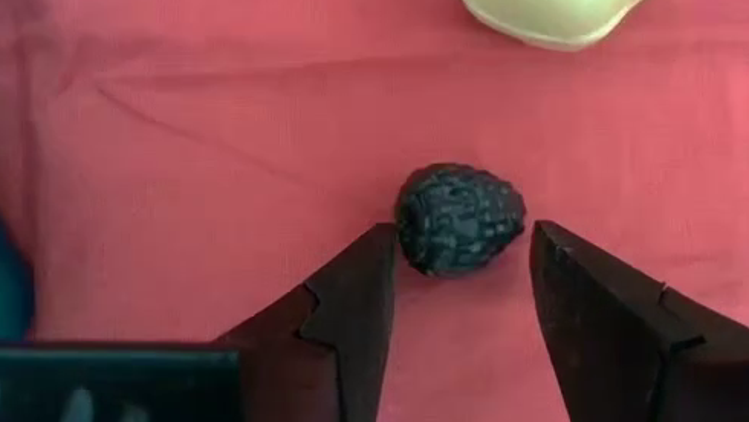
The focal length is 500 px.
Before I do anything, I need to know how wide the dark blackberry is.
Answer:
27 mm
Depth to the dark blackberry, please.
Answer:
102 mm
